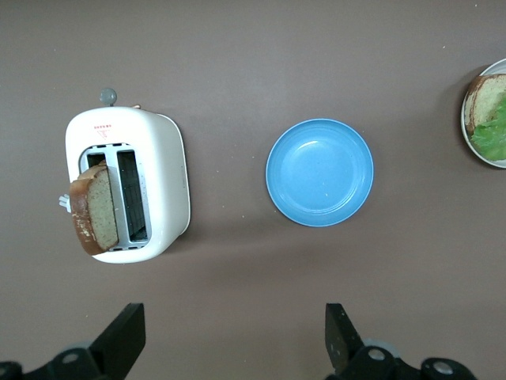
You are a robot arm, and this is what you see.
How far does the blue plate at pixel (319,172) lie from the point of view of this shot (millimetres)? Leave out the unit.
579
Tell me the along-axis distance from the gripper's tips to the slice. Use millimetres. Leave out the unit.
203
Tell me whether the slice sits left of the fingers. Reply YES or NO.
YES.
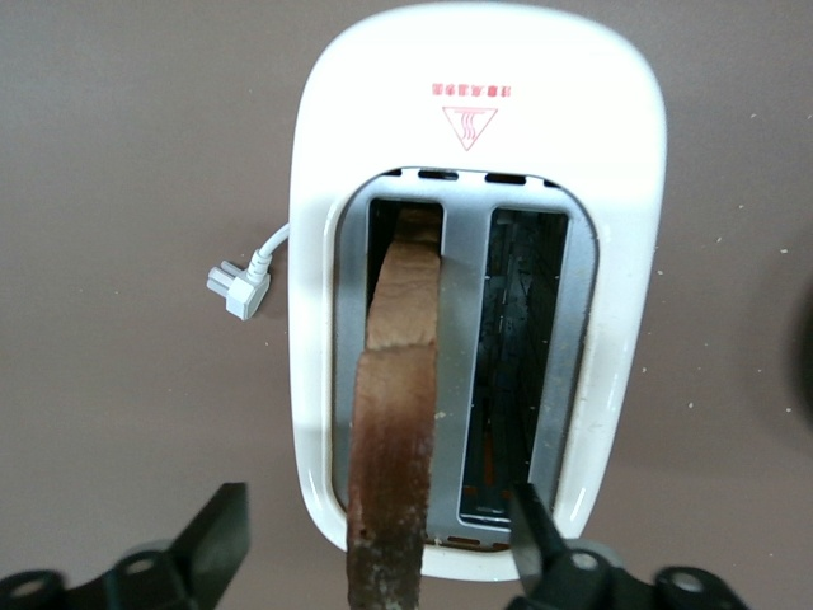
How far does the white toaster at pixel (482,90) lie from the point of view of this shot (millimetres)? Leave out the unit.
148
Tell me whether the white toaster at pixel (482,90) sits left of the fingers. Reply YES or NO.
NO.
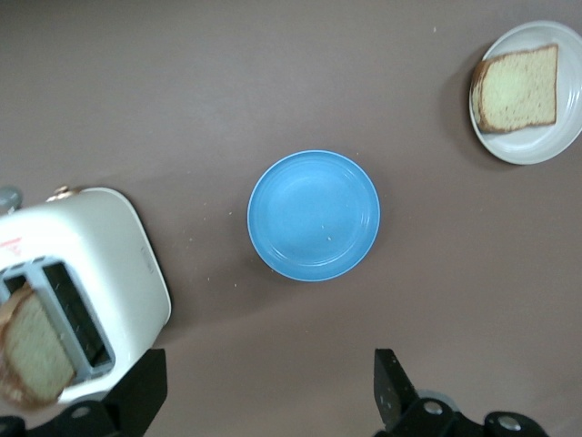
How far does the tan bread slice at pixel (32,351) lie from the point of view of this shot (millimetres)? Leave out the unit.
342
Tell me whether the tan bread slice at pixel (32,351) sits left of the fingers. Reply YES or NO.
YES.
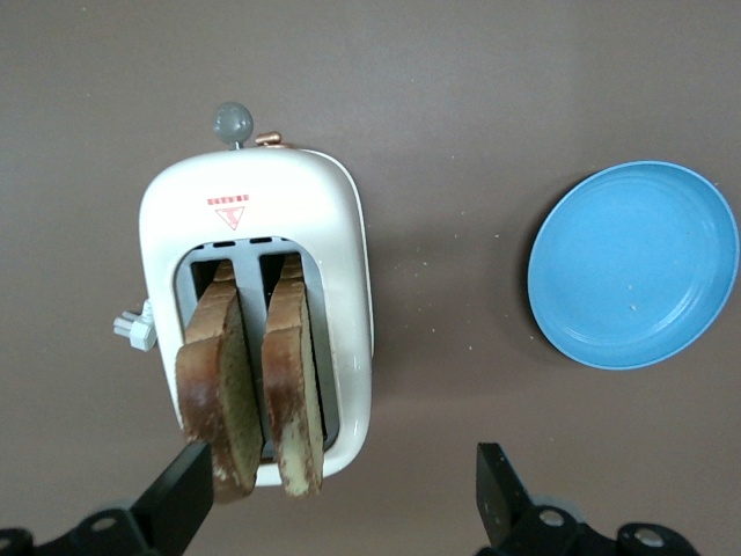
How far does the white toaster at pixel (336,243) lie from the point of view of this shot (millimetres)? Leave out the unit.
267
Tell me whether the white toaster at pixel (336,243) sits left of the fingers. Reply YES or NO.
YES.
